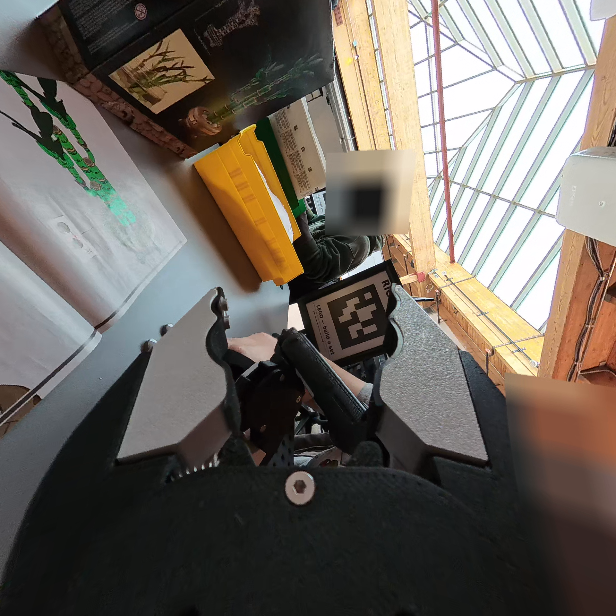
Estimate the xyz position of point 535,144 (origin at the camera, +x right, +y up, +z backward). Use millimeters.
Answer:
(4211, 3024, -4781)

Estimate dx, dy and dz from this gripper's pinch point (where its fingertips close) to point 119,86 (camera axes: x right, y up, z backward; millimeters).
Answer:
(-192, 212, -111)

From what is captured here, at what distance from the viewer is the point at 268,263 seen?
0.57 meters

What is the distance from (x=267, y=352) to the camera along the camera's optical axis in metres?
0.28

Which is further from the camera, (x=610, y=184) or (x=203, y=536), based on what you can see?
(x=610, y=184)

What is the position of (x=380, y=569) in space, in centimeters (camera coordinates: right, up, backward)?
(1.1, -4.1, -4.1)

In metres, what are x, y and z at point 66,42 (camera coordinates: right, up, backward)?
(-0.223, 0.244, -0.238)

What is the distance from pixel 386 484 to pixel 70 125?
1.165 ft

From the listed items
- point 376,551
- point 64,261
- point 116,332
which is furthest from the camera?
point 116,332

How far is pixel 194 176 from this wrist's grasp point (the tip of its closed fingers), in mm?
404

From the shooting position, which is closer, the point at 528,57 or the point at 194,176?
the point at 194,176

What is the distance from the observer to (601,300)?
255.8 centimetres

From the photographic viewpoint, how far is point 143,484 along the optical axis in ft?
0.18

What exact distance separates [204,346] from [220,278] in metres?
0.35

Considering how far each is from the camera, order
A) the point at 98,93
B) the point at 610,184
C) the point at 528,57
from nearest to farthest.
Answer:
the point at 98,93
the point at 610,184
the point at 528,57

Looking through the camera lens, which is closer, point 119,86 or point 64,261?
point 64,261

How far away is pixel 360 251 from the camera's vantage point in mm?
1198

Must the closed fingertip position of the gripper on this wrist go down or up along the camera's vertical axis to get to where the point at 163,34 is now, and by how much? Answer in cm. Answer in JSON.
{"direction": "up", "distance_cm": 23.4}

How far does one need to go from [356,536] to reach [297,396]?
0.19 m

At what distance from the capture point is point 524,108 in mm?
4914

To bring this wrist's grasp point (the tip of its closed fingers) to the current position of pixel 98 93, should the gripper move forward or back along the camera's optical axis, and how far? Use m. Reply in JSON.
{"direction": "forward", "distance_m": 0.111}

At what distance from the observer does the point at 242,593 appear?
39 millimetres

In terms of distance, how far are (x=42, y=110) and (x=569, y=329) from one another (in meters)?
4.07

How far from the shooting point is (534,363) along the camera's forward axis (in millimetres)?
4219

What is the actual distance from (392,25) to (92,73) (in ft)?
22.15

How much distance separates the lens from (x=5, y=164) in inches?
6.65

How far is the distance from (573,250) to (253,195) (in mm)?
3222
